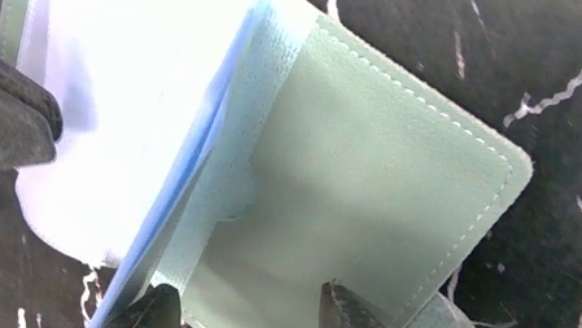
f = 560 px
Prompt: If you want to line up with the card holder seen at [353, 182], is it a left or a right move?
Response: Right.

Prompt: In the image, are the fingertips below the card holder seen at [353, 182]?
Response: Yes.

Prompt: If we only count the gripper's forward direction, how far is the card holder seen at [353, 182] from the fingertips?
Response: 1.8 cm.

